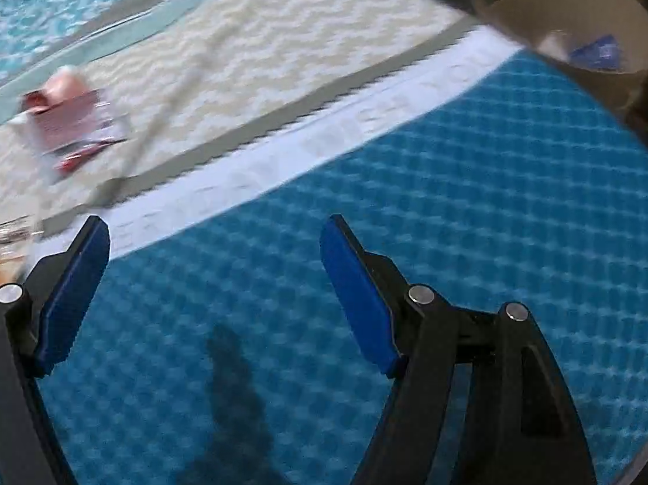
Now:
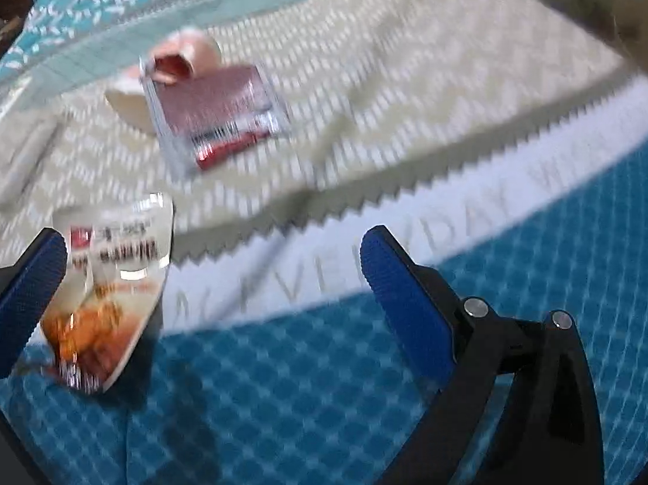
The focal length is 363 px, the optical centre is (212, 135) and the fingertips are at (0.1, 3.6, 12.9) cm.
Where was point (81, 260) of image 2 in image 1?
out of view
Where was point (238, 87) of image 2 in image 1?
[87, 109]
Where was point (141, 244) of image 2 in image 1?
[21, 231]
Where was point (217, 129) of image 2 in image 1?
[73, 143]
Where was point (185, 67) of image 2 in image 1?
[46, 100]
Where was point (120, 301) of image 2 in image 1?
[2, 268]
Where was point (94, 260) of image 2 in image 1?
out of view
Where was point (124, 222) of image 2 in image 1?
[12, 218]
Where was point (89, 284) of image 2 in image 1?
out of view
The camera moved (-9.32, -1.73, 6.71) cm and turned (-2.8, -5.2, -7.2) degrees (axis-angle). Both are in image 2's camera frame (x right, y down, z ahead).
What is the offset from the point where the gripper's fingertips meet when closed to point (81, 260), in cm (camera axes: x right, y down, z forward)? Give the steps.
In image 1: out of view, so can't triangulate
Depth ≈ 19.2 cm
Right of the camera ≈ -7.6 cm
Down from the camera ≈ 7.3 cm
From the fingertips = (right, down, depth) - fingertips = (-7.6, 7.3, 19.2) - (0.1, 3.6, 12.9) = (-7.7, 3.7, 6.3) cm
Between the fingers? no
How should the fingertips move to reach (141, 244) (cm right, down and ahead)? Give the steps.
In image 1: (21, 231)
Lens distortion: too large to triangulate
Depth ≈ 19.3 cm
Right of the camera ≈ -4.0 cm
Down from the camera ≈ 6.1 cm
From the fingertips = (right, down, depth) - fingertips = (-4.0, 6.1, 19.3) - (0.1, 3.6, 12.9) = (-4.1, 2.5, 6.4) cm
Between the fingers? no
